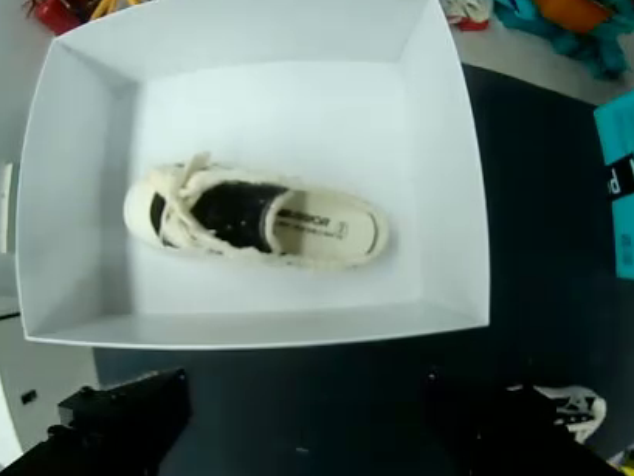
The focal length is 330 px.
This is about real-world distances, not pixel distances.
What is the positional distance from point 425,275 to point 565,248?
0.776ft

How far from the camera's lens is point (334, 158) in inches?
13.76

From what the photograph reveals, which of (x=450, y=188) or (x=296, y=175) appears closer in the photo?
(x=450, y=188)

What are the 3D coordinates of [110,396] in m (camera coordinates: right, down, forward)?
(-0.055, 0.042, 0.068)

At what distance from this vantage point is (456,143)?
0.243 m

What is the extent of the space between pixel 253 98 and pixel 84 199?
0.740 feet

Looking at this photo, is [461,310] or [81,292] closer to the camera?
[461,310]

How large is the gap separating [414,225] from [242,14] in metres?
0.284

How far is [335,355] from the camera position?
1.111 feet

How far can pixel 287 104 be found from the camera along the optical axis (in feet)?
1.150

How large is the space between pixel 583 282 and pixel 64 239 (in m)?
0.661

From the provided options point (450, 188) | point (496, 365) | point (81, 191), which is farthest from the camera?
point (496, 365)

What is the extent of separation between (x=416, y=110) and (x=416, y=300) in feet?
0.677

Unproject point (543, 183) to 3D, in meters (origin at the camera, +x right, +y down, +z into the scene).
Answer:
(0.309, -0.079, 0.367)

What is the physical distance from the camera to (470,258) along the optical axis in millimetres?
234

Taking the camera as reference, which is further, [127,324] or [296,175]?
[296,175]

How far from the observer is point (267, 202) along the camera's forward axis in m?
0.271

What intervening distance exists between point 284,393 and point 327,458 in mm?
105

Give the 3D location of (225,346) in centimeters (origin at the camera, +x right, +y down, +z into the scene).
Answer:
(-5.9, 7.0, 19.9)

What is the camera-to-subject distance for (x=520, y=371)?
0.349 metres

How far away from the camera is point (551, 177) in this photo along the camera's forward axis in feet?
1.209

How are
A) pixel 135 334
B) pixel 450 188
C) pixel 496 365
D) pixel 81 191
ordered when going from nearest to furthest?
pixel 135 334 → pixel 450 188 → pixel 81 191 → pixel 496 365

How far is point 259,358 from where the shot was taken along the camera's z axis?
1.096ft
